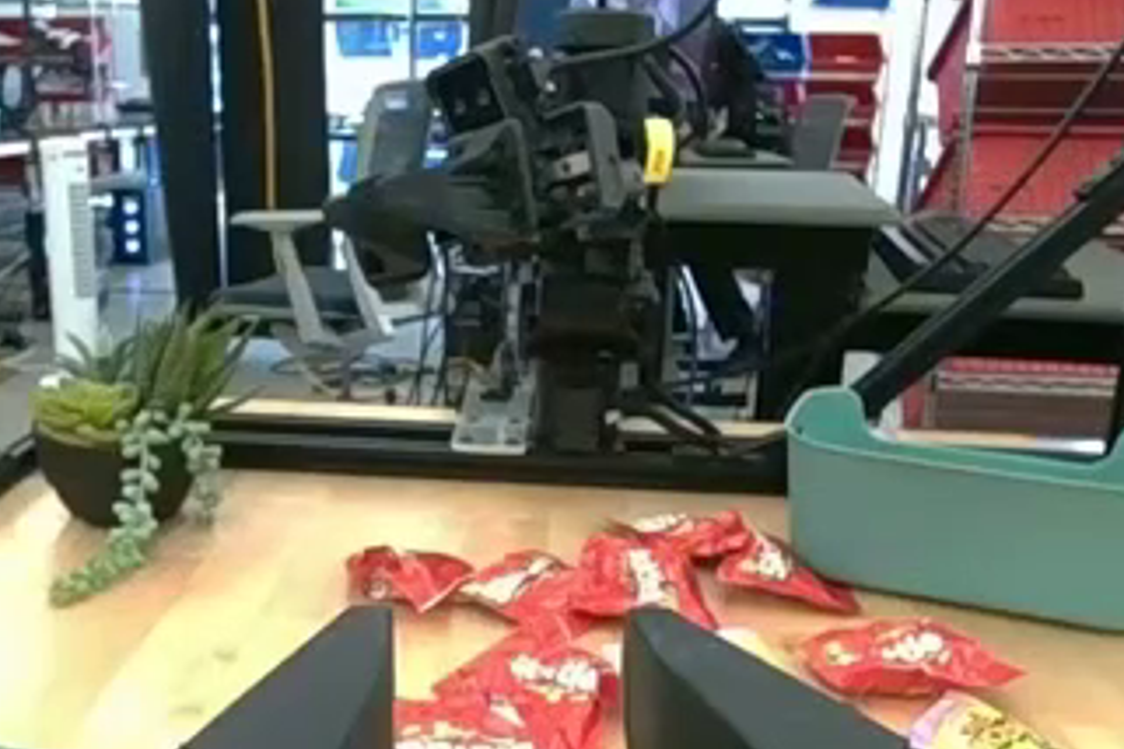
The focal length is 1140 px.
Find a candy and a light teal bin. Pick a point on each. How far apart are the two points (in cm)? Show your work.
Candy: at (891, 656), depth ~ 49.9 cm
Light teal bin: at (1055, 540), depth ~ 54.5 cm
Gap across the image ~ 11.0 cm
Depth gap = 54.5 - 49.9 = 4.6 cm
Total distance = sqrt(gap across the image**2 + depth gap**2) = sqrt(11.0**2 + 4.6**2) = 11.9 cm
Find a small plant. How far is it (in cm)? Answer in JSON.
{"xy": [134, 400], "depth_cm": 65.8}
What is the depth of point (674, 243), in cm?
119.9
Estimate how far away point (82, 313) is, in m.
4.06
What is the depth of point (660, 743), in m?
0.09
